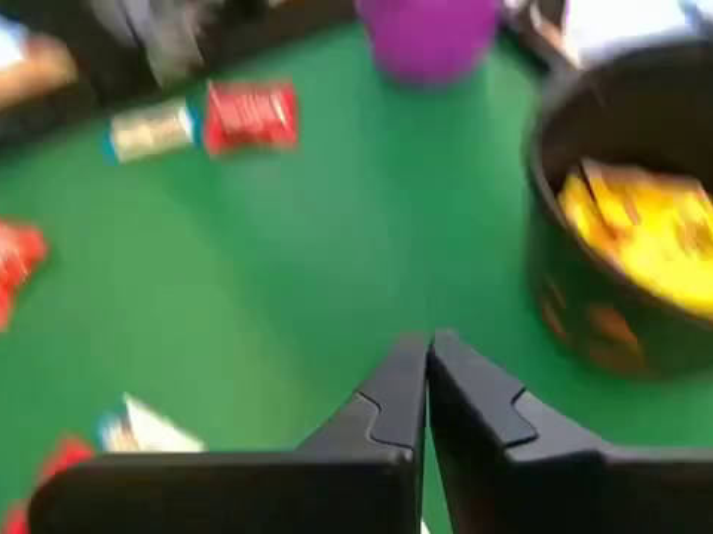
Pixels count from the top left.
Between point x=545, y=487 and point x=67, y=399, the lens is nearest to point x=545, y=487.
Given point x=479, y=156 and point x=336, y=405, the farther one from the lens is point x=479, y=156.
Seen from the camera, of point x=568, y=349 and point x=98, y=361 the further one is point x=98, y=361.
Seen from the camera, point x=517, y=344 lies at a depth of 31 centimeters.
From point x=67, y=399 to point x=568, y=349 it is 35 centimeters.
The segment joining point x=517, y=344 and point x=98, y=361 has a length of 30 centimeters.
